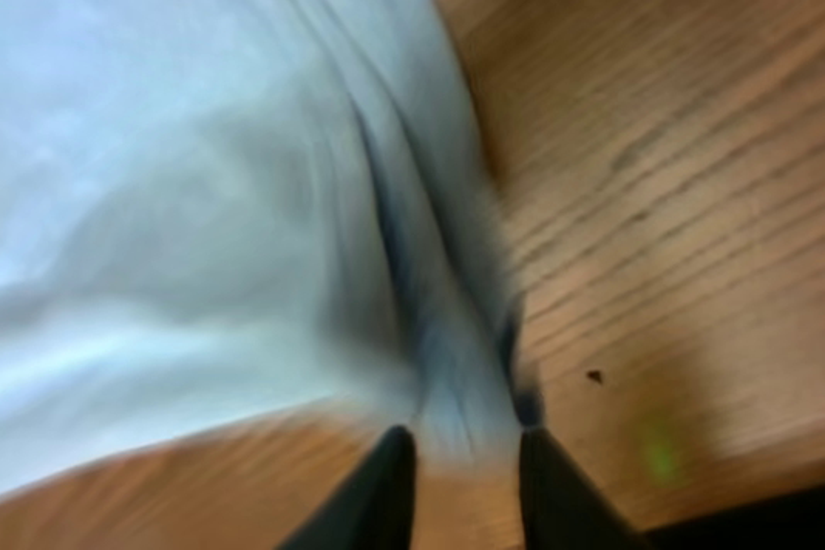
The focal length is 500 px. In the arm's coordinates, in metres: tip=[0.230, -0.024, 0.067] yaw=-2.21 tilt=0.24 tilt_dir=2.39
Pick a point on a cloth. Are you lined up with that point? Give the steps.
Cloth: at (241, 271)
Going straight down, the gripper lands at: (473, 228)
Offset right in the picture ~ -0.079 m
Offset up in the picture ~ -0.020 m
Picture right, in the arm's axes = (cos(yaw), sin(yaw)) = (cos(-2.21), sin(-2.21)) = (-0.597, -0.803)
Picture up, in the arm's axes = (-sin(yaw), cos(yaw)) = (0.803, -0.597)
Move = offset right * picture right + offset up * picture up = -0.079 * (-0.597, -0.803) + (-0.020) * (0.803, -0.597) = (0.031, 0.075) m
Goal = tip + move = (0.230, -0.024) + (0.031, 0.075) = (0.261, 0.051) m
Length of the move = sqrt(0.031**2 + 0.075**2) = 0.081 m
Lined up (within 0.02 m)? 0.081 >= 0.02, so no
